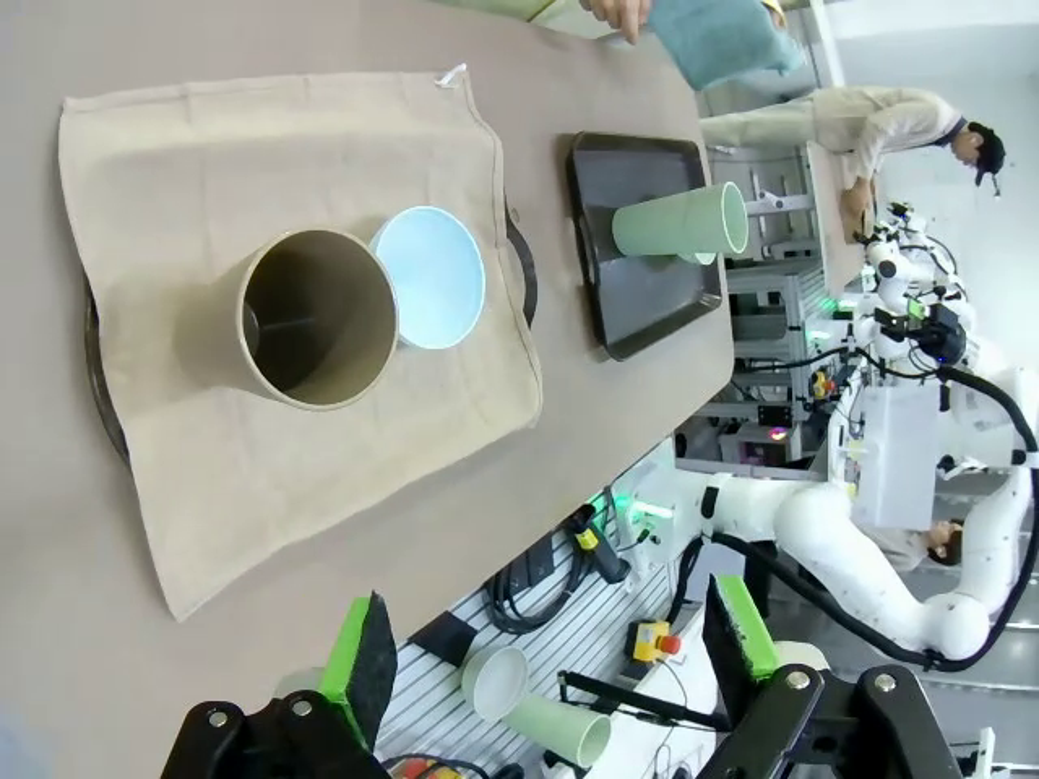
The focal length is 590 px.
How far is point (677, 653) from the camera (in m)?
1.161
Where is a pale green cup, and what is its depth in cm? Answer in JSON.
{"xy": [698, 223], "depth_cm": 64.7}
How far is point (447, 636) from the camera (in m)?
0.735
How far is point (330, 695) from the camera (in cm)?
9.4
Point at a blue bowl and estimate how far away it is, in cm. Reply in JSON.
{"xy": [427, 250], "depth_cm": 44.8}
